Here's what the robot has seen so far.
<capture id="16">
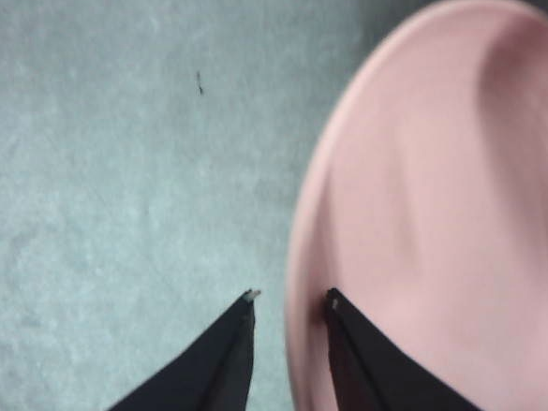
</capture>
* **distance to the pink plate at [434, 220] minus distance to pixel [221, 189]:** -144 millimetres
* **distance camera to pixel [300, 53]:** 265 millimetres
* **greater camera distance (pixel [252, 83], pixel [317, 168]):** pixel [252, 83]
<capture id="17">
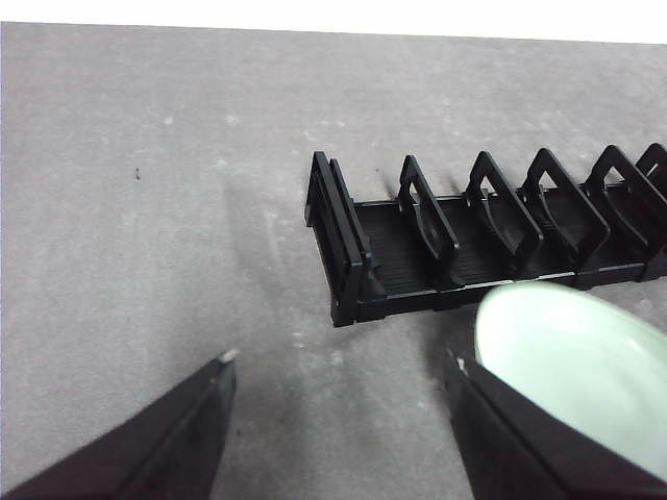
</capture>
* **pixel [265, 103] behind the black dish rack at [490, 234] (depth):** 107 millimetres
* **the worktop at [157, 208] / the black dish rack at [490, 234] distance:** 299 millimetres
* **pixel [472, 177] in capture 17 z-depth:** 441 millimetres
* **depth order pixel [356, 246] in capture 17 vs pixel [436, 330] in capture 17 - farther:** pixel [436, 330] in capture 17
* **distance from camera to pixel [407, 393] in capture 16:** 73 millimetres
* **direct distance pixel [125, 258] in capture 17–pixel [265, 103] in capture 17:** 252 millimetres
